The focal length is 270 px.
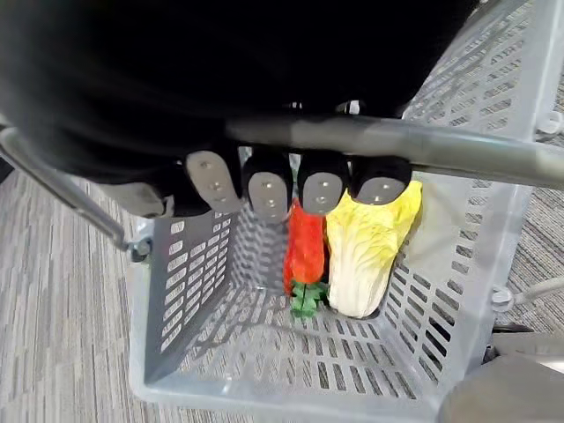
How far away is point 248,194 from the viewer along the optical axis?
0.083 meters

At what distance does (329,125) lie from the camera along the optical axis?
6.7cm

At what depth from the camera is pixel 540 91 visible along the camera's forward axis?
123 mm

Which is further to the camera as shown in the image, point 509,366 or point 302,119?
point 509,366

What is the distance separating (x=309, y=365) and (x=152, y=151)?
23.3 cm

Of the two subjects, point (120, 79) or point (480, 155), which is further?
point (480, 155)

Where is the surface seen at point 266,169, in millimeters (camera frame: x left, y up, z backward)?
(2, 14, -72)

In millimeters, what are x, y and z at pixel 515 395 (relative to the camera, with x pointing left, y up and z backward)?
(-116, -84, -125)

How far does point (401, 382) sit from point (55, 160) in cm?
27.1

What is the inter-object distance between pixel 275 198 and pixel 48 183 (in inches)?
2.96

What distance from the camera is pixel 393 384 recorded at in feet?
0.720

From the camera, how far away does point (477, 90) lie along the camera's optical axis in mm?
203

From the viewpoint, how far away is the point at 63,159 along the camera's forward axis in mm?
62

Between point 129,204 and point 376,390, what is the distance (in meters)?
0.231

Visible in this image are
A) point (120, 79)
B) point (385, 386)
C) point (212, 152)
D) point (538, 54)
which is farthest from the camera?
point (385, 386)

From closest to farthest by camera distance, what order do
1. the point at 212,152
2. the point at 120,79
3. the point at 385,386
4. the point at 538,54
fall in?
the point at 120,79
the point at 212,152
the point at 538,54
the point at 385,386

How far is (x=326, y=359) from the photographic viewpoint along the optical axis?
0.802ft

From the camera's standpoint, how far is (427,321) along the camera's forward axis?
0.224 meters

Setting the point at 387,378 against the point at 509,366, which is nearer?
the point at 509,366

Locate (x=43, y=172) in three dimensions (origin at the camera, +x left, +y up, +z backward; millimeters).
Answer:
(72, 15, -82)

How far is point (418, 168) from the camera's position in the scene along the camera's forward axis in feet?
0.248

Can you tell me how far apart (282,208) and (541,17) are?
0.567ft

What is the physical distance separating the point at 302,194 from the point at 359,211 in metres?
0.231
